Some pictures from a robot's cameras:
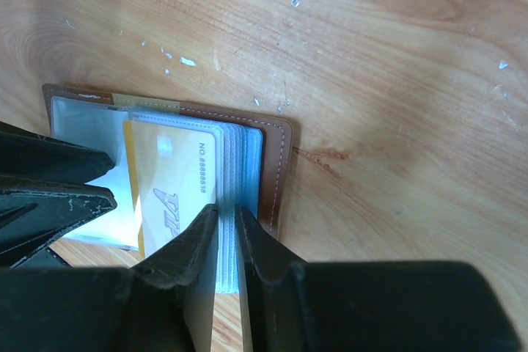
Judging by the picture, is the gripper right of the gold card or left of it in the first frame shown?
right
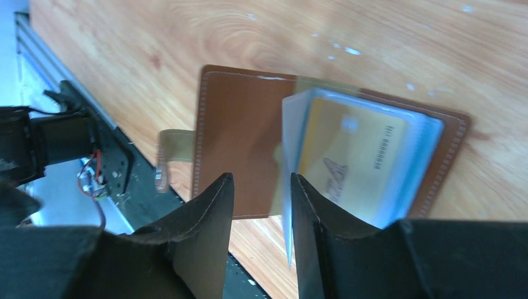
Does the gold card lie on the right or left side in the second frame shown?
right
